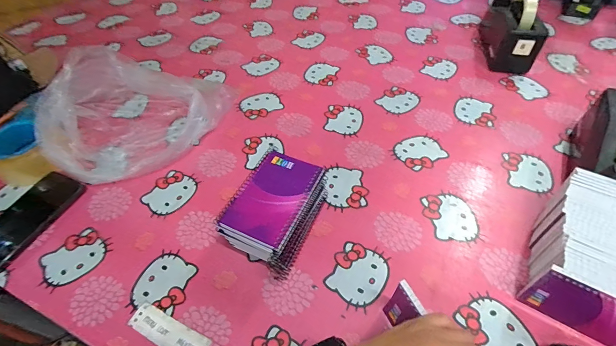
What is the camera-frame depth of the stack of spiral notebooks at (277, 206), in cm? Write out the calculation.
Edges: (296, 159), (248, 255)
True size across the line of sight ≈ 14.9 cm
Size in pixels = √((296 - 248)² + (255 - 159)²) = 107 px
Focal length ≈ 330 px
Distance from the camera = focal length × true size / size in pixels = 330 × 14.9 / 107 = 46.0 cm
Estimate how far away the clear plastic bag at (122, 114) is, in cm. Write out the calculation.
Edges: (34, 106), (231, 106)
True size across the line of sight ≈ 35.3 cm
Size in pixels = 231 - 34 = 197 px
Distance from the camera = focal length × true size / size in pixels = 330 × 35.3 / 197 = 59.1 cm
